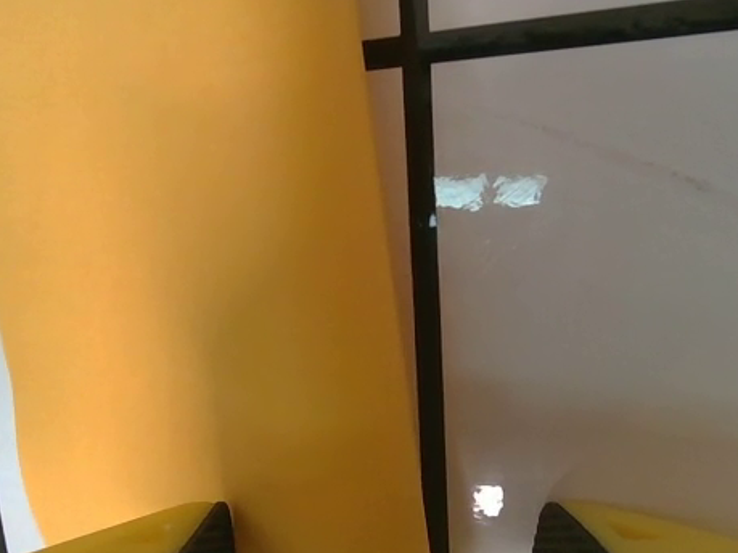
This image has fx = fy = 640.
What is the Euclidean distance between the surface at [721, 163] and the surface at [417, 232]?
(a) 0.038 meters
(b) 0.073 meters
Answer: (a)
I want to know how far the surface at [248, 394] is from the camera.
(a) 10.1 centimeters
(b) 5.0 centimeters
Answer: (a)
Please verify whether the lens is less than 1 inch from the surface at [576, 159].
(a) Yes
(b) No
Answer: (b)
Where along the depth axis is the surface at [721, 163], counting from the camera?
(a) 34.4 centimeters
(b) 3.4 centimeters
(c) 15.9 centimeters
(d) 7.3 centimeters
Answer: (d)
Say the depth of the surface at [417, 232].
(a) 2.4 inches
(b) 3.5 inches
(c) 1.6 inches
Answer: (b)
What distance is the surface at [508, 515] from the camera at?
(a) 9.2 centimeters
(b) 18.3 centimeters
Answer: (a)
